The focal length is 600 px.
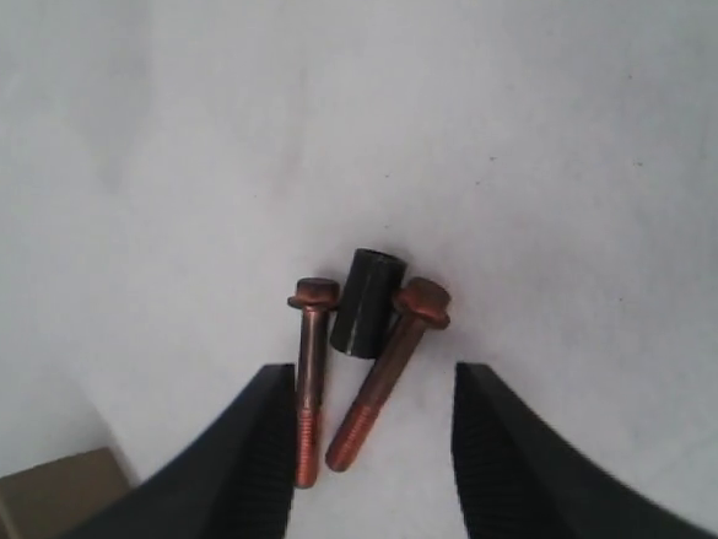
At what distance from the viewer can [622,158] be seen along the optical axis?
0.17m

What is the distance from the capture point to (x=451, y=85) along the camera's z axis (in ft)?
0.65

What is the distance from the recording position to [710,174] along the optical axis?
0.536ft

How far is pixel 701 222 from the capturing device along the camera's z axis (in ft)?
0.54

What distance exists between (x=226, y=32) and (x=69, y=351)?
0.16m

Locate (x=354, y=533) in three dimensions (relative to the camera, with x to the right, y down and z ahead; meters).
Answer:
(-0.002, 0.091, 0.214)

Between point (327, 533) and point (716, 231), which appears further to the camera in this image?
point (327, 533)

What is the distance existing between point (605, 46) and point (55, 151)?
9.80 inches

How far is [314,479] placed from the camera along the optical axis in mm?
218

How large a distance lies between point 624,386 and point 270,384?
0.11 m

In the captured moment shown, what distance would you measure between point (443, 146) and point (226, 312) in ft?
0.36

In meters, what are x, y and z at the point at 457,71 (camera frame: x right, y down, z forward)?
(0.032, -0.065, 0.198)

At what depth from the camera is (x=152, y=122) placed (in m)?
0.27

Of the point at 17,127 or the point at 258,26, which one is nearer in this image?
the point at 258,26

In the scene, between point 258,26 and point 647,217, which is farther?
point 258,26

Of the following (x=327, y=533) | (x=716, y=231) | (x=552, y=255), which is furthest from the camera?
(x=327, y=533)

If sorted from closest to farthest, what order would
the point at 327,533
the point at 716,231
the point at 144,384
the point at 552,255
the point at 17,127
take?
the point at 716,231, the point at 552,255, the point at 327,533, the point at 144,384, the point at 17,127

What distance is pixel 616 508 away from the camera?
0.07m

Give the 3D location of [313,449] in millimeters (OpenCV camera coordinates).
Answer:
(-16, 63, 216)

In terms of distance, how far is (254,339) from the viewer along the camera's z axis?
0.24m

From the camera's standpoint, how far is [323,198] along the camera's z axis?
0.22 metres

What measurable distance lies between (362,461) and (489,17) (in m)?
0.15

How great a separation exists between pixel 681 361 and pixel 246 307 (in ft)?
0.49
